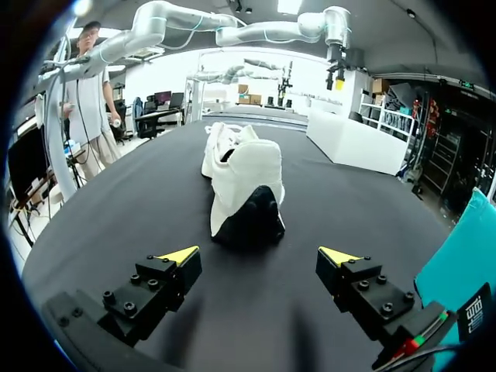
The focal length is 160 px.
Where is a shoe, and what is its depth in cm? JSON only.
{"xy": [246, 173], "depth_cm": 14.2}
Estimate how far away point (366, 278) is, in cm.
6.1
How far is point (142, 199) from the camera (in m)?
0.227
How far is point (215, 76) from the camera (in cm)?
148.1
